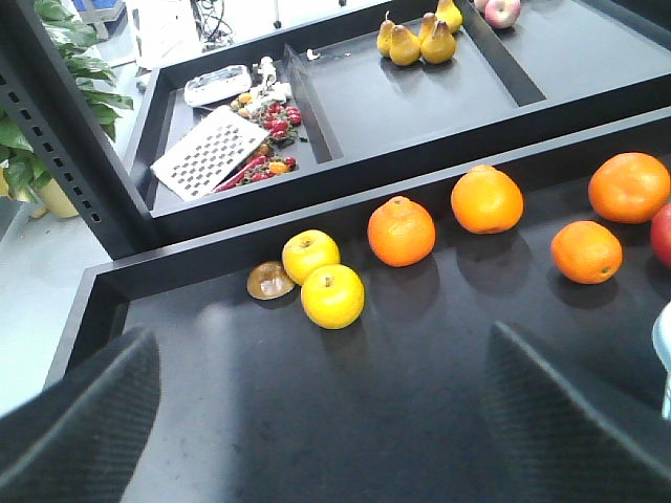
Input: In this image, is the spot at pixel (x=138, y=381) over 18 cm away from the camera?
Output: No
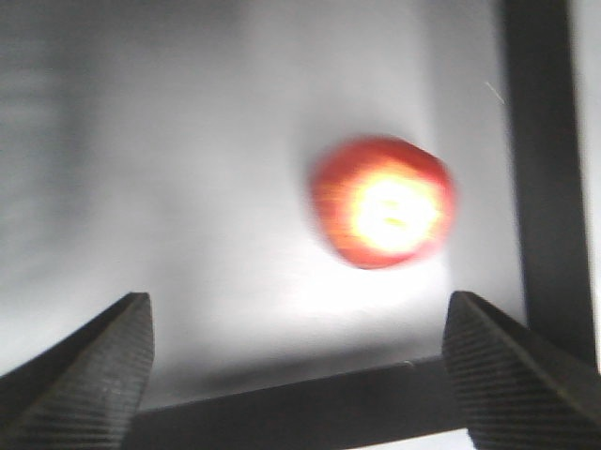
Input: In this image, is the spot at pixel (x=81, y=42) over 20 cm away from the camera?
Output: Yes
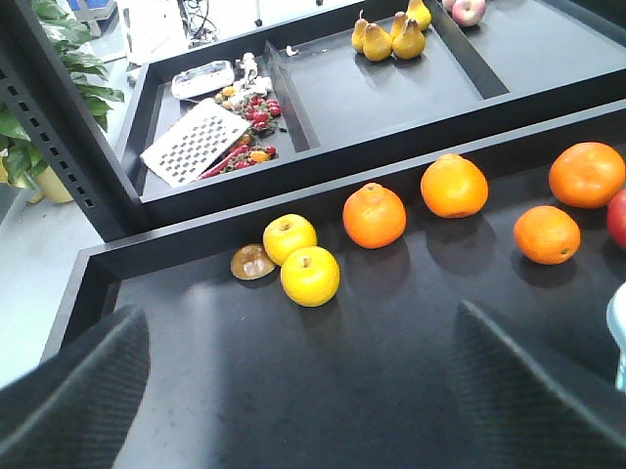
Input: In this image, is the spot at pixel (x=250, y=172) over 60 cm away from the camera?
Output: Yes
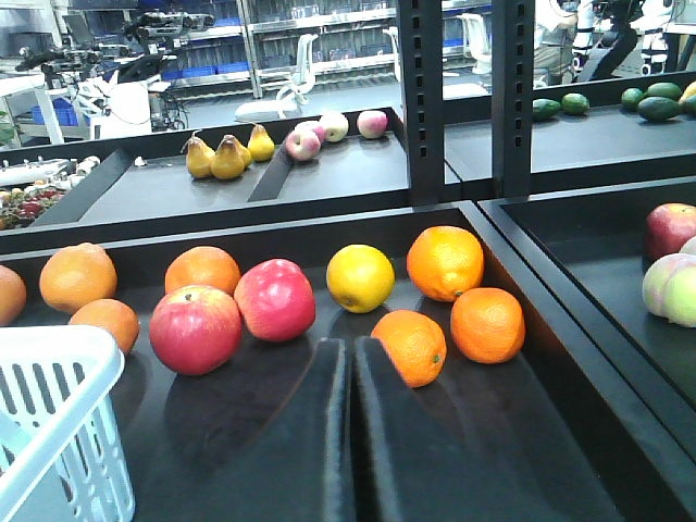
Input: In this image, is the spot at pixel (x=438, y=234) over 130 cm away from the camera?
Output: No
